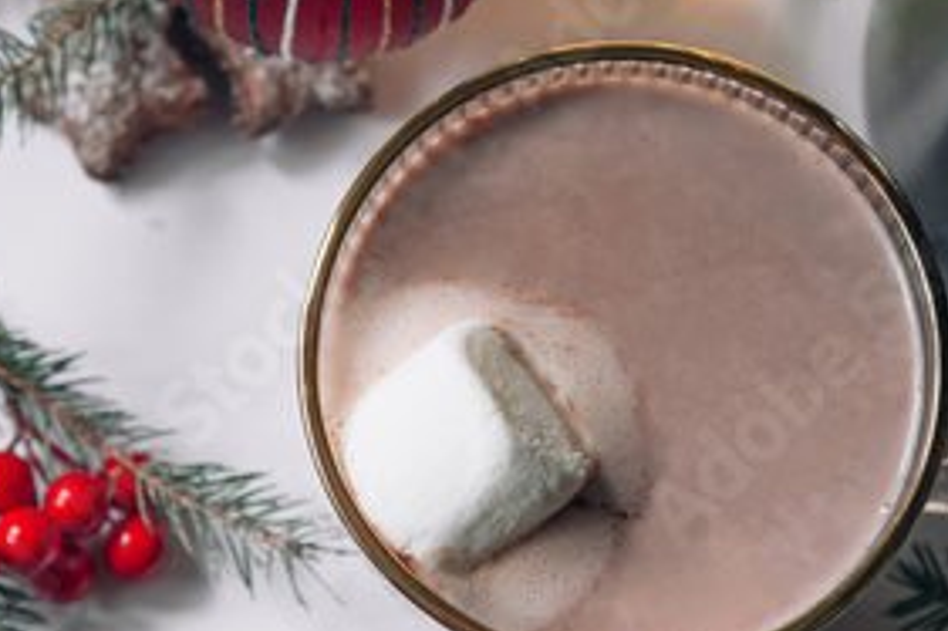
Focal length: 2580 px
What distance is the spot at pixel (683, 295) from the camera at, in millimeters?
353 mm
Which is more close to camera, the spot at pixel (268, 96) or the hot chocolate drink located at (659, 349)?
the hot chocolate drink located at (659, 349)
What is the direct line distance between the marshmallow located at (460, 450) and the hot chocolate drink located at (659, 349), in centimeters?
3.0 cm
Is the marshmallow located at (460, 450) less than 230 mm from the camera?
nope
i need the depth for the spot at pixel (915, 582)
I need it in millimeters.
397 mm
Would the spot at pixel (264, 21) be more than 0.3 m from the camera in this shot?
yep
